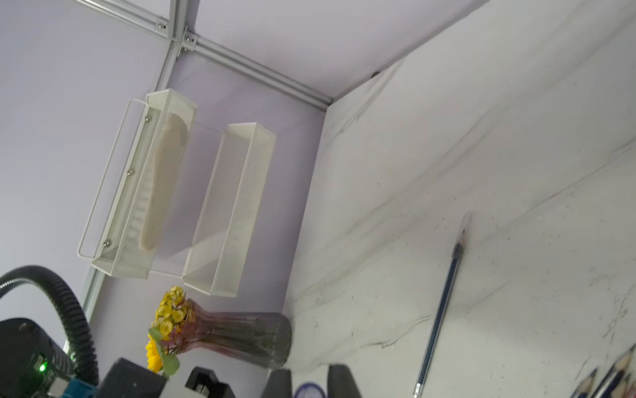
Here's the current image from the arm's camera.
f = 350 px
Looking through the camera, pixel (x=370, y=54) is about 69.5 cm away.
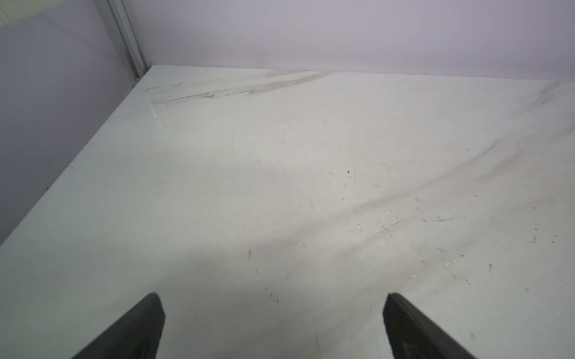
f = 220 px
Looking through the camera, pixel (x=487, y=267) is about 18.4 cm away.
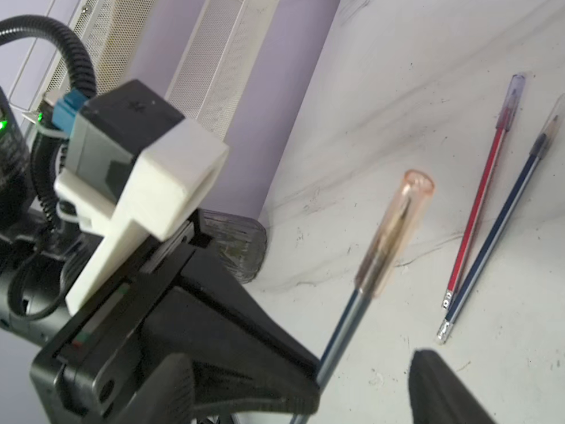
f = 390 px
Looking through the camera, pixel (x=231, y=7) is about 60.8 cm away.
